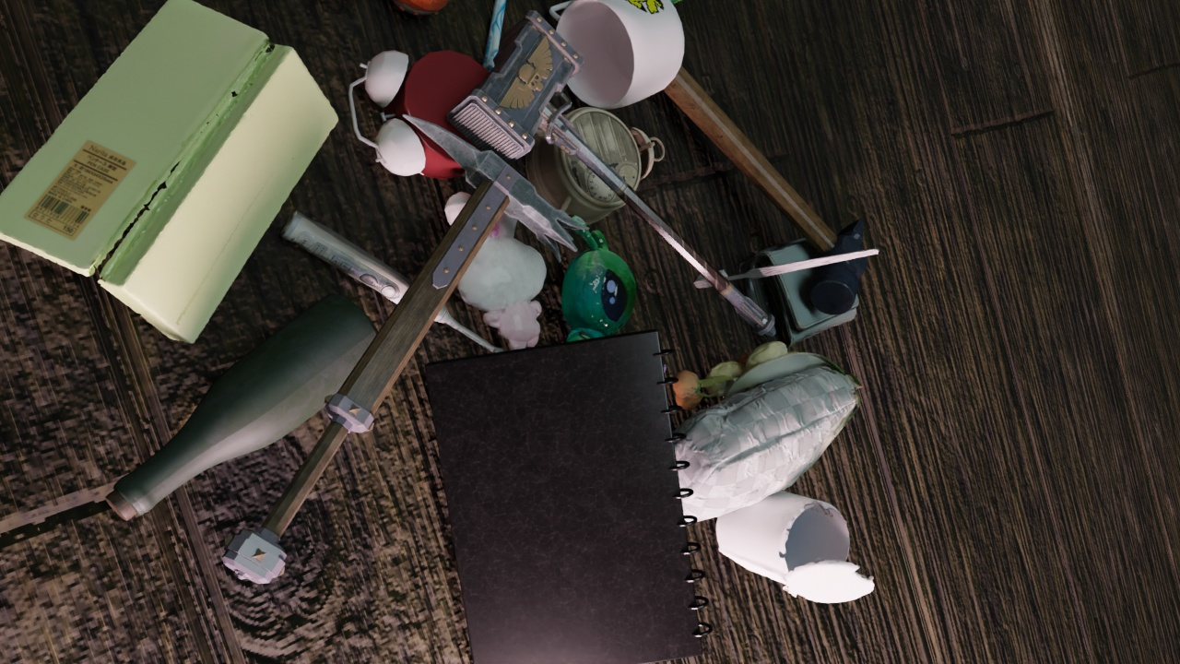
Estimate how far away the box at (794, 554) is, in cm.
70.8
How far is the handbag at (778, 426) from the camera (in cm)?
72.0
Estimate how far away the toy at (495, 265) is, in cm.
63.3
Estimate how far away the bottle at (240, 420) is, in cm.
50.3
